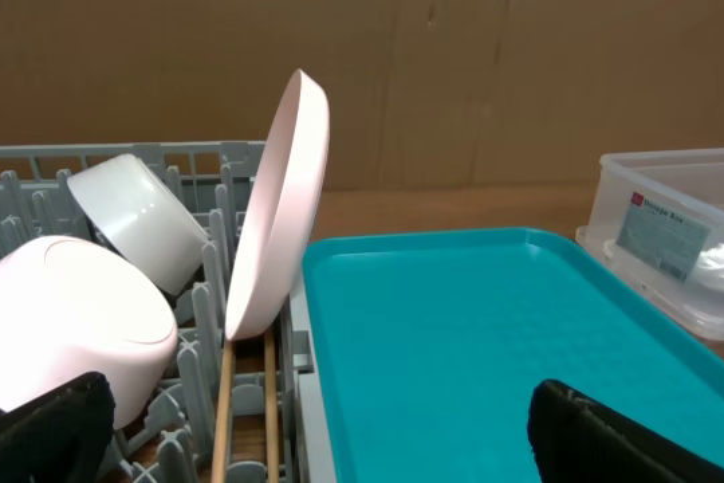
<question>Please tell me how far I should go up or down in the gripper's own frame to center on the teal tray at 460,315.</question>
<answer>Down 154 mm</answer>
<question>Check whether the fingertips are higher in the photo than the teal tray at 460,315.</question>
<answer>No</answer>
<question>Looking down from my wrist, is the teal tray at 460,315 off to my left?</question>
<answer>No</answer>
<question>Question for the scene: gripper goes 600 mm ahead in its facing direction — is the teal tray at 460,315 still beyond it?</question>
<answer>No</answer>
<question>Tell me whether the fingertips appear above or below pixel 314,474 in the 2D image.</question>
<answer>Above</answer>
